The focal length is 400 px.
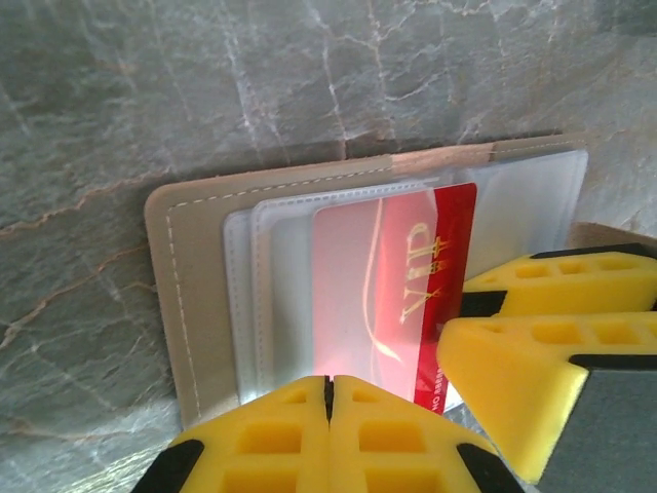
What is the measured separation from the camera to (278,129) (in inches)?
3.42

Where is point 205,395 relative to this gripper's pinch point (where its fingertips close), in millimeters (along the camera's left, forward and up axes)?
(29, 3, -1)

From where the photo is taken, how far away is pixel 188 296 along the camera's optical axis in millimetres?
85

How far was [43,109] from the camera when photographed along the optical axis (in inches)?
2.50

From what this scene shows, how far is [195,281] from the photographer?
0.279 feet

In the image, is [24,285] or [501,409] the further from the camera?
[501,409]

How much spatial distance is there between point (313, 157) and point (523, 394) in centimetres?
7.4

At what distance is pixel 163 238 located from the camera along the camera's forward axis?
0.08 meters

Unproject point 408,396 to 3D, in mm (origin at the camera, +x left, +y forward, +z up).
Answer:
(-27, 129, -48)

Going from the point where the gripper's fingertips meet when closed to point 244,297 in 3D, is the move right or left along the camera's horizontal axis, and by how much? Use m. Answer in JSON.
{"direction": "left", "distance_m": 0.019}

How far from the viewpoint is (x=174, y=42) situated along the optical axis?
0.231 feet

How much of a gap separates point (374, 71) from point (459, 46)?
30 millimetres

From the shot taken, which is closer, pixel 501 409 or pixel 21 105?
pixel 21 105

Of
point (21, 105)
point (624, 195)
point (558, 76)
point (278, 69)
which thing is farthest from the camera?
point (624, 195)

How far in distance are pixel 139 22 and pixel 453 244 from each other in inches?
3.61

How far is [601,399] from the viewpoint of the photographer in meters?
0.09

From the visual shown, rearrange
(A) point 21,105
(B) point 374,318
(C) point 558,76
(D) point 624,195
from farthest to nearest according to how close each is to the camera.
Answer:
(D) point 624,195 > (C) point 558,76 > (B) point 374,318 > (A) point 21,105

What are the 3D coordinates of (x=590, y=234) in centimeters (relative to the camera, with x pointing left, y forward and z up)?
(-11.7, 17.6, 0.6)

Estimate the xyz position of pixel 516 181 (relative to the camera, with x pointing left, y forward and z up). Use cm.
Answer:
(-6.6, 13.6, 2.2)

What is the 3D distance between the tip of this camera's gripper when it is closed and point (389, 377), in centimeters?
3.4

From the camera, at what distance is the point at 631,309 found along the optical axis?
120mm

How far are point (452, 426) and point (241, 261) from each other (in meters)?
0.05

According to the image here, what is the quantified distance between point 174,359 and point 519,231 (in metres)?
0.12

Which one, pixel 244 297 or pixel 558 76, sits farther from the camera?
pixel 558 76

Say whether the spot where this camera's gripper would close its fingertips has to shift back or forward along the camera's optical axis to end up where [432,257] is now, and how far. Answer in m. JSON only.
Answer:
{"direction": "forward", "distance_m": 0.020}

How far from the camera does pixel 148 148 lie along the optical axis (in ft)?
0.24

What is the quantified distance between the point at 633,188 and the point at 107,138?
0.24 meters
